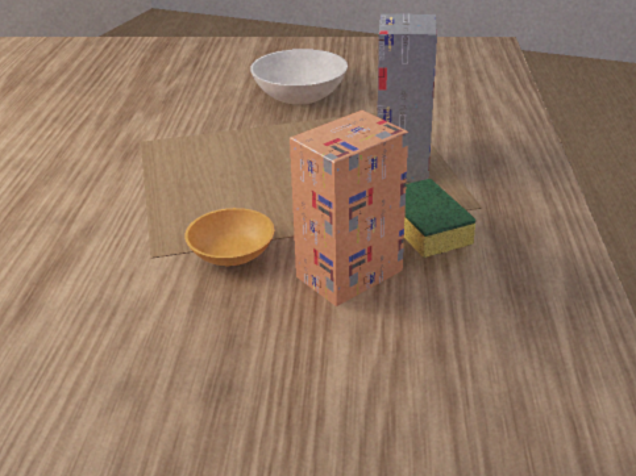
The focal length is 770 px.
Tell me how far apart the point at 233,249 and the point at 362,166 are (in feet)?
0.706

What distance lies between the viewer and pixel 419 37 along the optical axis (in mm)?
872

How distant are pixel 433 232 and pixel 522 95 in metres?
0.472

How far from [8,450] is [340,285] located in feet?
1.088

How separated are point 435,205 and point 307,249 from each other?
174mm

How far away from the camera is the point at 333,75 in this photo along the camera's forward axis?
4.019 ft

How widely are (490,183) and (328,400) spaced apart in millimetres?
423

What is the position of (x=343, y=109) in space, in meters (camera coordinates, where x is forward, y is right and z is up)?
(1.172, 0.038, 0.197)

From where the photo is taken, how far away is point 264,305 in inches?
31.01

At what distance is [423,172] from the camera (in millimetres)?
971

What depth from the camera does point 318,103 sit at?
1194 millimetres

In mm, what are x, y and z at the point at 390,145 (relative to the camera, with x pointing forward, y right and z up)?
(728, 69, 88)

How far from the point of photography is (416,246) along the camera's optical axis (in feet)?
2.795

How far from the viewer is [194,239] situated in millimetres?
855

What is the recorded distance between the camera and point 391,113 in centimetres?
92.9

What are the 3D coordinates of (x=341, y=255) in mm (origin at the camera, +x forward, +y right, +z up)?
(753, 23, -17)

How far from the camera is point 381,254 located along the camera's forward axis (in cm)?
79.3
